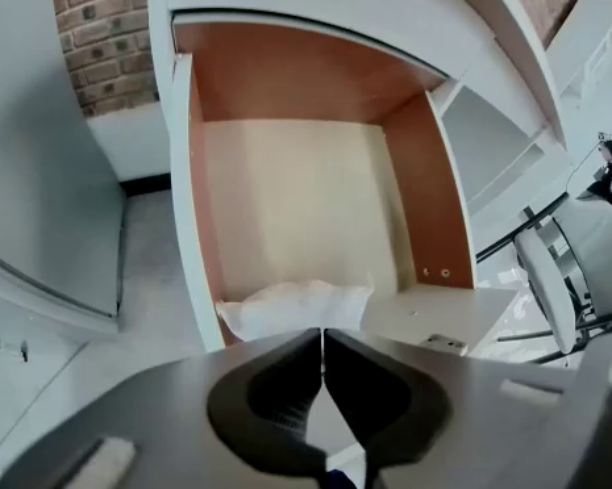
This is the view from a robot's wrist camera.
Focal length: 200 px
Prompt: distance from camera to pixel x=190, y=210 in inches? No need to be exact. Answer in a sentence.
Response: It's about 4in away.

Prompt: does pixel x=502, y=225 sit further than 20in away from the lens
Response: yes

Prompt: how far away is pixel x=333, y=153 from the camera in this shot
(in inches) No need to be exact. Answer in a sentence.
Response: Its depth is about 10in.

